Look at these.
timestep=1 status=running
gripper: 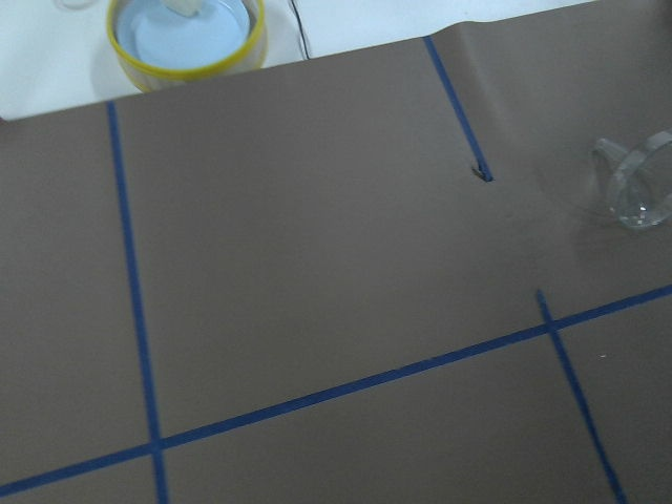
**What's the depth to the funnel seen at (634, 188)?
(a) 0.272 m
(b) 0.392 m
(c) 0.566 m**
c

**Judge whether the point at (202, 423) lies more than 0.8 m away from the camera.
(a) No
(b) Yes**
a

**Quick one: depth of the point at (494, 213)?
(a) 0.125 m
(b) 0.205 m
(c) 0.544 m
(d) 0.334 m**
c

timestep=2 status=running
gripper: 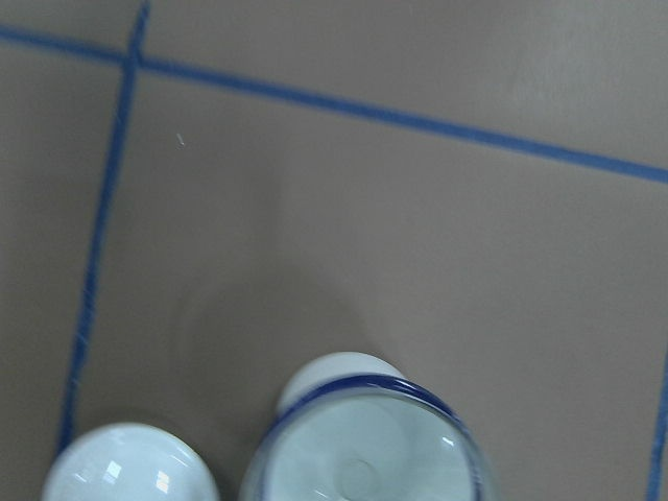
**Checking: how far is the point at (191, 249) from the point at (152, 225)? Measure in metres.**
0.030 m

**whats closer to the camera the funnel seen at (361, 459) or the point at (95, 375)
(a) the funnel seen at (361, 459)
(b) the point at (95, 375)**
a

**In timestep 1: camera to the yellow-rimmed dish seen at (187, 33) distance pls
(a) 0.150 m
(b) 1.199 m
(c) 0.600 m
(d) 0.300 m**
c

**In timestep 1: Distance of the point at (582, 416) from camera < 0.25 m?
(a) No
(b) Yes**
a

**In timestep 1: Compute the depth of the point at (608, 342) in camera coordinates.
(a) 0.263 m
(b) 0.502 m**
b

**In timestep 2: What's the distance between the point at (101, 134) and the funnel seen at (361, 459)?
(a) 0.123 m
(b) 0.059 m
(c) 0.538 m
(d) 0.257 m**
d

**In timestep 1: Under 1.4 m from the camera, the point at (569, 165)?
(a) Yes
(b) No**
a

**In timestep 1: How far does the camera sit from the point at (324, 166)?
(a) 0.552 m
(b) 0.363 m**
a

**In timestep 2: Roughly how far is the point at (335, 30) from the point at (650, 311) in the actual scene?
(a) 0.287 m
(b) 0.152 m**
a

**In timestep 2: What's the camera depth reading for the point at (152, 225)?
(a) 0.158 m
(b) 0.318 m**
b

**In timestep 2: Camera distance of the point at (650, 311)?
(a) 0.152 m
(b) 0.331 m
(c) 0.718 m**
b

